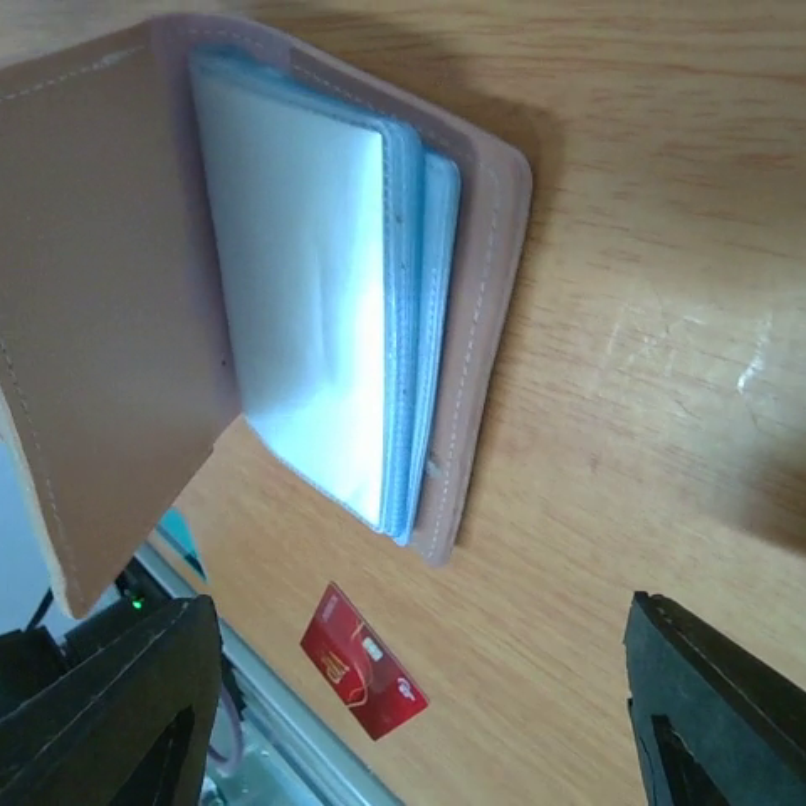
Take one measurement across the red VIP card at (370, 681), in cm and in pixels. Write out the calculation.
Physical size ≈ 5.3 cm
Endpoints: (316, 612), (402, 722)
Apparent size = √((402 - 316)² + (722 - 612)²) = 140 px
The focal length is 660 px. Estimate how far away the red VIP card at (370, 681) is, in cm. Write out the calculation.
Depth = focal length · physical size / apparent size = 660 · 5.3 / 140 = 25.0 cm
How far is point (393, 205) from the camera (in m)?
0.103
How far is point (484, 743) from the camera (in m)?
0.204
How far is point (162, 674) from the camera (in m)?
0.081
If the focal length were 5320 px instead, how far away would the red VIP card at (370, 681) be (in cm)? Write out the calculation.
Depth = focal length · physical size / apparent size = 5320 · 5.3 / 140 = 201.4 cm
